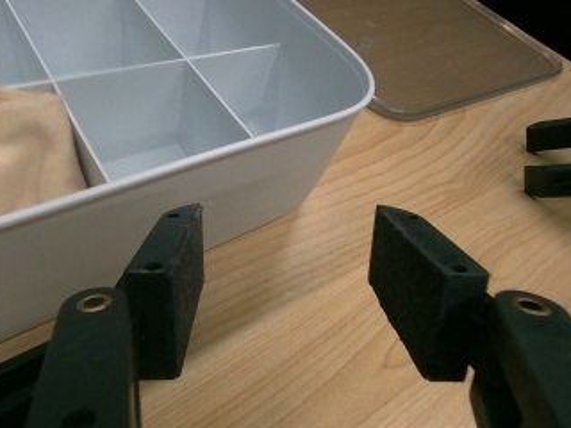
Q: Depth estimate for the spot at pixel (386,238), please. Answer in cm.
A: 9.5 cm
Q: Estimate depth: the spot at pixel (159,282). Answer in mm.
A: 69 mm
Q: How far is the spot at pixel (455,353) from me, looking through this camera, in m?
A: 0.076 m
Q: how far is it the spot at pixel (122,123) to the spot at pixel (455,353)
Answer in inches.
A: 6.8 in
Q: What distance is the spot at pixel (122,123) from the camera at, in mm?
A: 187 mm
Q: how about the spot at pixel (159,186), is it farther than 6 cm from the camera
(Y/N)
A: Y
